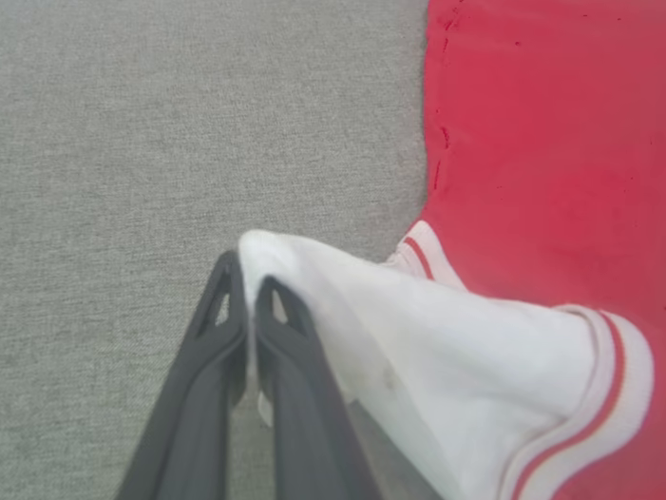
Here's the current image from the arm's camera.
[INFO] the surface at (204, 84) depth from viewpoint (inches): 9.5
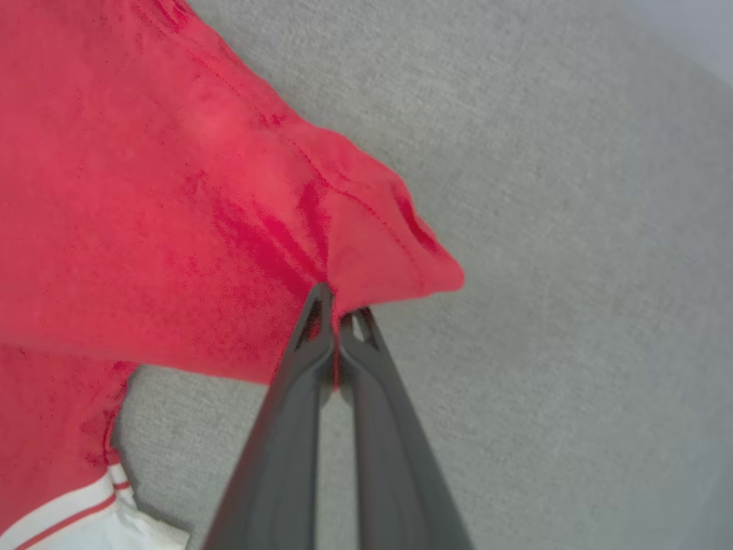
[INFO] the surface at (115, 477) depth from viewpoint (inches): 6.9
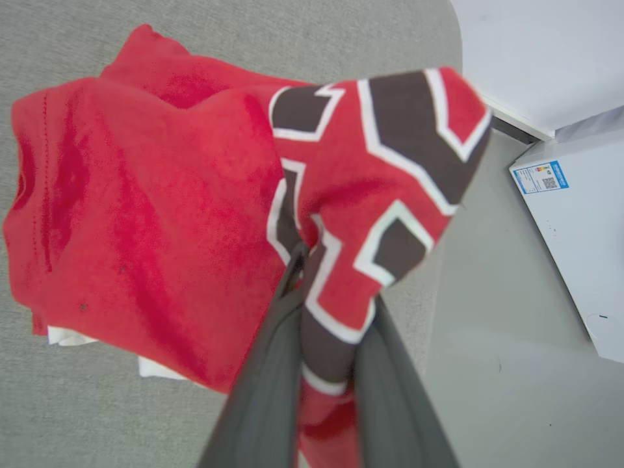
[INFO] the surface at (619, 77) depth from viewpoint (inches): 21.2
